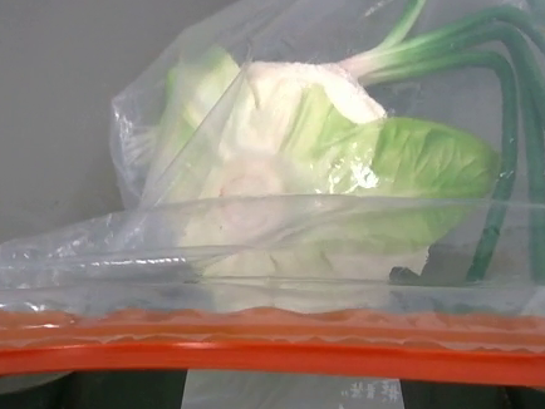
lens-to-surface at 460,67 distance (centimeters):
26.1
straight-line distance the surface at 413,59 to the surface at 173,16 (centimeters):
13.8
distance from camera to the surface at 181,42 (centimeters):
28.4
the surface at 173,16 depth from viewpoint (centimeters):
28.7
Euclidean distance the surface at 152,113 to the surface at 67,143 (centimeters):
5.0
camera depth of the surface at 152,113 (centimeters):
27.6
